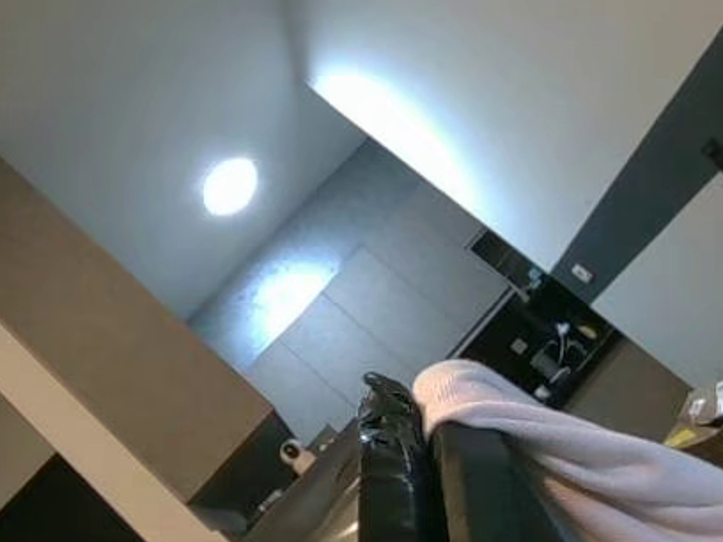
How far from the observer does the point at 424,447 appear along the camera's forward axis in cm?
8.6

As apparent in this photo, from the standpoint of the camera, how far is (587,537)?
91mm

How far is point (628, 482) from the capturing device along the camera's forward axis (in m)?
0.089

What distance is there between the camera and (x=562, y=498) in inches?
3.64

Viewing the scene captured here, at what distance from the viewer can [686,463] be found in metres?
0.092

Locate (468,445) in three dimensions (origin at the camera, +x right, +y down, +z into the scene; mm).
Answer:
(12, 20, 79)

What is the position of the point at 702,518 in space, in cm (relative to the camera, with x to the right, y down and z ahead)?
(4.2, 3.1, 8.7)

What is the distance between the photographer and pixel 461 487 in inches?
2.80

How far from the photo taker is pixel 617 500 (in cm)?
9.0

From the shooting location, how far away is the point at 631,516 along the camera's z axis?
0.090 metres

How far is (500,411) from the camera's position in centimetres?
9.1
